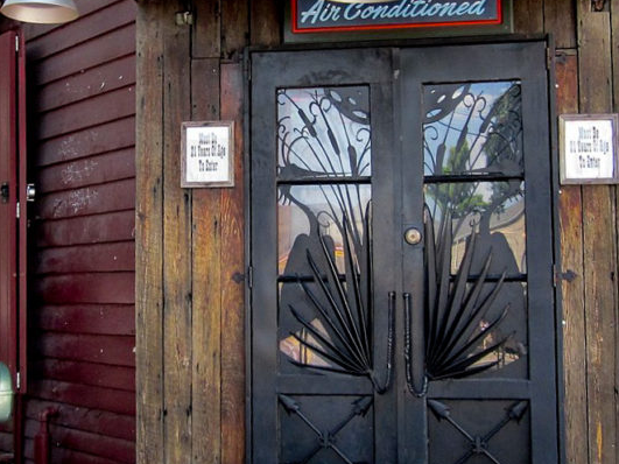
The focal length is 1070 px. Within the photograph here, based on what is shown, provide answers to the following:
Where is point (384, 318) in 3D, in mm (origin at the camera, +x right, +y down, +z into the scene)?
(341, 399, 4970)

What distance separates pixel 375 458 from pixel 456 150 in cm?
146

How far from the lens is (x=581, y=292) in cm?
489

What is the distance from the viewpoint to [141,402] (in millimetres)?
5135

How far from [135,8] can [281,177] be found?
1.26 m

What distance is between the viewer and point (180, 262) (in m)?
5.14

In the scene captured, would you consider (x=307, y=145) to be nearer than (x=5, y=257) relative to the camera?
Yes

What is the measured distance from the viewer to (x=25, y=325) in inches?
239

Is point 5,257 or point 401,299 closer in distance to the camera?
point 401,299

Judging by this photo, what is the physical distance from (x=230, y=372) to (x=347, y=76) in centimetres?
151

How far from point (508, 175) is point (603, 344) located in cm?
86

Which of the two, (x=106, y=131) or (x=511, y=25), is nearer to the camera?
(x=511, y=25)

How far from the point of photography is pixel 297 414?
16.5ft

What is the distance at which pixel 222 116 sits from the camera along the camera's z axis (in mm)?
5142

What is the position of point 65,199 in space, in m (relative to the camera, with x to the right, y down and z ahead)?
(-1.45, -0.19, 6.25)

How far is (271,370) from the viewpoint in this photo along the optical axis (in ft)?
16.5

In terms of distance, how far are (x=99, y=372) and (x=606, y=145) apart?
2.93m

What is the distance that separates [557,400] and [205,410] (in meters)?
1.62

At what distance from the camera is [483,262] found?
16.3 ft

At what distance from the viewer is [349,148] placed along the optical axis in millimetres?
5039

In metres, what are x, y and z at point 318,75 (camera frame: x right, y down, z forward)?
(0.04, -0.75, 5.05)
